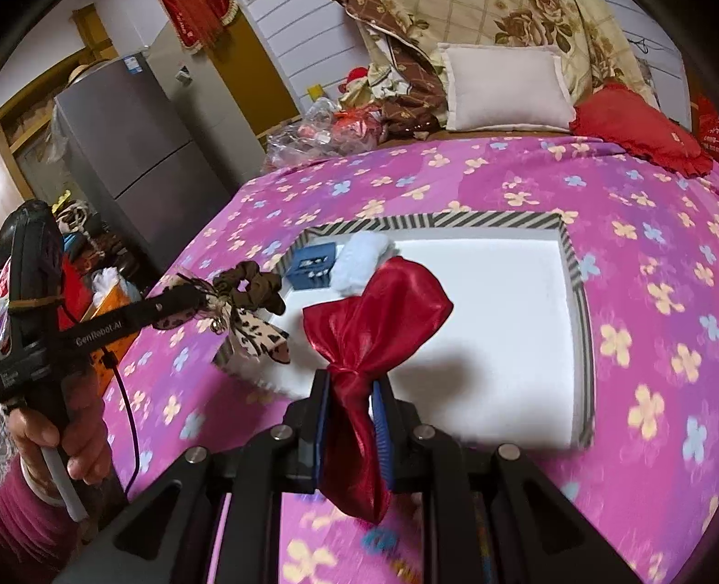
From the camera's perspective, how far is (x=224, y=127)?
4.352 ft

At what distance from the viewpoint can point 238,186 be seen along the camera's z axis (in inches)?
63.32

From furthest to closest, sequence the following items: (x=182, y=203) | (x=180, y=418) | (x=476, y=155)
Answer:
(x=182, y=203) > (x=476, y=155) > (x=180, y=418)

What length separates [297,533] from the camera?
0.146 m

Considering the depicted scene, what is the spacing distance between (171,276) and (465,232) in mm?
710

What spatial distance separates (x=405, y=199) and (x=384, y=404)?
35.3 centimetres

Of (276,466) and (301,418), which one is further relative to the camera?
(301,418)

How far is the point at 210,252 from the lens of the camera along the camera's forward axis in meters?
0.608

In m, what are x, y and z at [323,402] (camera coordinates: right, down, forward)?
(-0.013, 0.039, 0.093)

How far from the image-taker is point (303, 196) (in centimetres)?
60.2

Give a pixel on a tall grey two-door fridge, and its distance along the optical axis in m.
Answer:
[140, 163], 0.900 m

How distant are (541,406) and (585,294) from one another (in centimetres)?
8.8

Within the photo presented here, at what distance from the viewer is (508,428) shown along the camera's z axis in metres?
0.155

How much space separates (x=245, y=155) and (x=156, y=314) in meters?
1.646

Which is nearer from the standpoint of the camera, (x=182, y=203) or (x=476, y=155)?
(x=476, y=155)

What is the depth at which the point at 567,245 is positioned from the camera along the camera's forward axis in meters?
0.204

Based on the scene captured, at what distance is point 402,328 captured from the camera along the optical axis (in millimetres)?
111

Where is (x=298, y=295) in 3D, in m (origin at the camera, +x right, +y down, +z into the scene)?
(-0.075, 0.004, 0.339)

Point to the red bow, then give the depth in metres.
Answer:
(376, 314), 0.114 metres
